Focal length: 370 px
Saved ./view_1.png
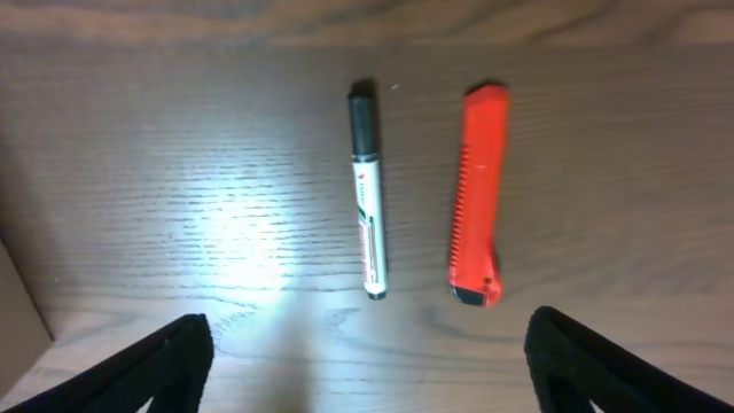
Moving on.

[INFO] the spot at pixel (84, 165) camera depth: 22 cm
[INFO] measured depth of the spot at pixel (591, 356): 7 cm
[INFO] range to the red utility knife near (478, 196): 23 cm
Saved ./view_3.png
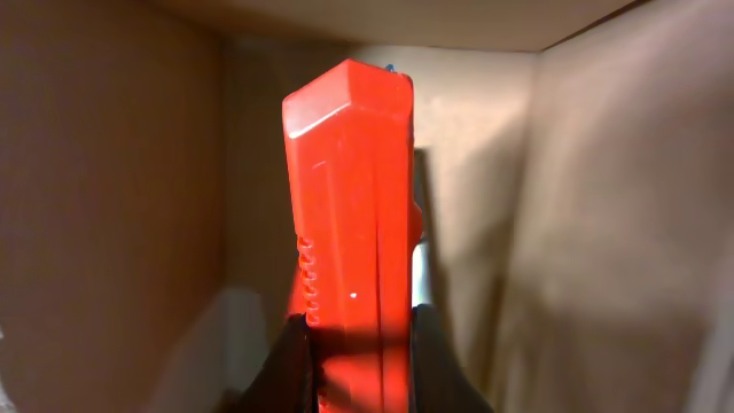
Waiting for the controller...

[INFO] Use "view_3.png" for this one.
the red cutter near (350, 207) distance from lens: 8 cm
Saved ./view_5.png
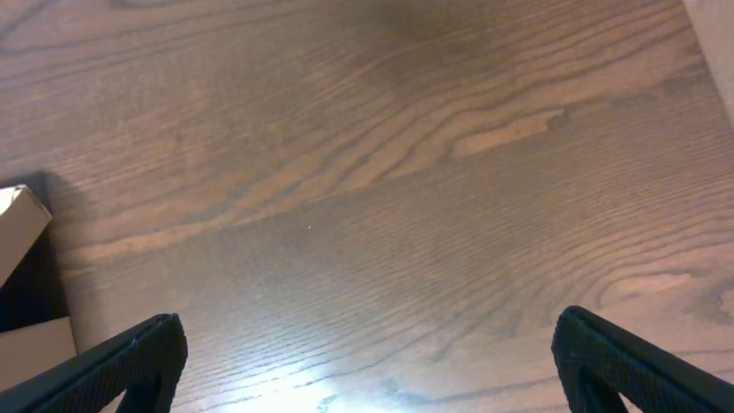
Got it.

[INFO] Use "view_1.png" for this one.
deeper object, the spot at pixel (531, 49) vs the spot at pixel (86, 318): The spot at pixel (86, 318)
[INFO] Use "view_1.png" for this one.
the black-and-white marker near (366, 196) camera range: 22 cm
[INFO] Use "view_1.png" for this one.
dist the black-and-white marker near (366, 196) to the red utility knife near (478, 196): 7 cm
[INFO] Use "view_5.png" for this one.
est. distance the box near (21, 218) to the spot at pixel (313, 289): 27 cm
